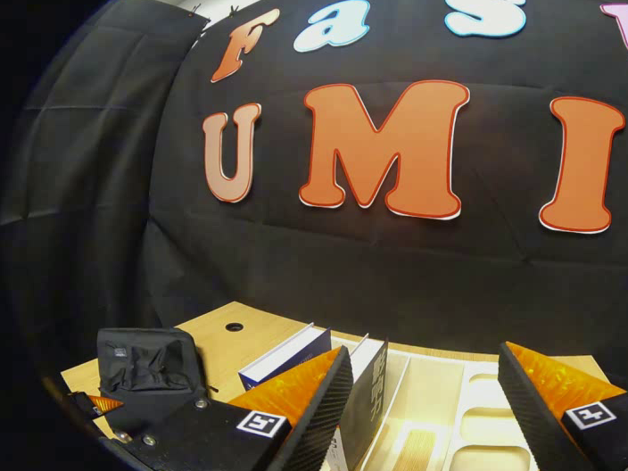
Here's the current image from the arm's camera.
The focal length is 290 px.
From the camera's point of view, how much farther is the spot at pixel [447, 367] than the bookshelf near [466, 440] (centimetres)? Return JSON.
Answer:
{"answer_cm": 12.2}
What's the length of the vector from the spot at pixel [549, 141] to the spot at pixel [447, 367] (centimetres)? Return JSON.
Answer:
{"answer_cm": 44.5}
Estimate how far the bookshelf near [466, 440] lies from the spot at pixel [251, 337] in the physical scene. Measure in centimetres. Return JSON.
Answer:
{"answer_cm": 63.2}
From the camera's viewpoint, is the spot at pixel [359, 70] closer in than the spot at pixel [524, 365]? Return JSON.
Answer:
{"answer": false}
